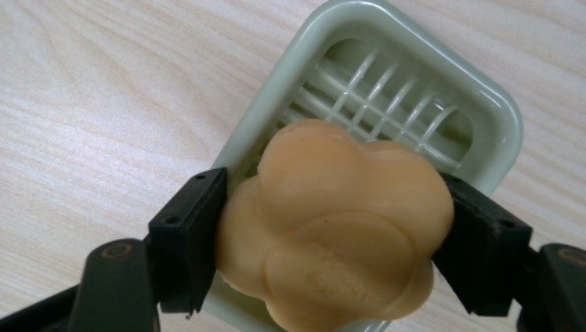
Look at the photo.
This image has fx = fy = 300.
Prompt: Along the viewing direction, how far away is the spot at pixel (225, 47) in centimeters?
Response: 12.4 centimeters

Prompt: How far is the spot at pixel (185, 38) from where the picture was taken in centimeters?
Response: 12.3 centimeters

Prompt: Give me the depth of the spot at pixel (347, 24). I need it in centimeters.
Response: 9.5 centimeters

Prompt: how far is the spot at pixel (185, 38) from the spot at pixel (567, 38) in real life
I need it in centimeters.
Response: 15.9 centimeters

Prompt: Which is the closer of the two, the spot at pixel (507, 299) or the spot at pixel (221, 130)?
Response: the spot at pixel (507, 299)

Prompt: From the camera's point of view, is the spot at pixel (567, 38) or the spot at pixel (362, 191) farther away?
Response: the spot at pixel (567, 38)

